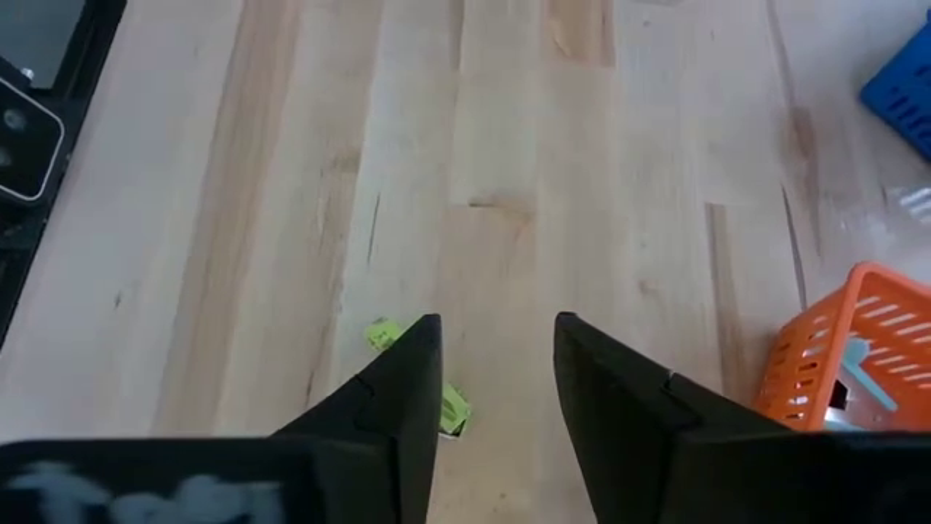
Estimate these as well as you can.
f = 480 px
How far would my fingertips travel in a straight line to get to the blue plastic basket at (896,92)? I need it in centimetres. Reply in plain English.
The gap between the jaw tips and the blue plastic basket at (896,92) is about 28.1 cm.

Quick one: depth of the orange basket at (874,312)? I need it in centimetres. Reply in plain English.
The image puts the orange basket at (874,312) at a depth of 18.8 cm.

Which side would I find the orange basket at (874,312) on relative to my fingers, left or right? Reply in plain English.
Measured against the claw, the orange basket at (874,312) lies right.

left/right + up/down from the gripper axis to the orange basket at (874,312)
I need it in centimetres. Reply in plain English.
The in-plane displacement from the gripper axis to the orange basket at (874,312) amounts to 15.4 cm right and 3.0 cm down.

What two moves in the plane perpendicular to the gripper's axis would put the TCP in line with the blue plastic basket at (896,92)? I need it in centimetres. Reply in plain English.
To center the blue plastic basket at (896,92) on the tool axis, the gripper moves 21.8 cm right and 5.2 cm up.

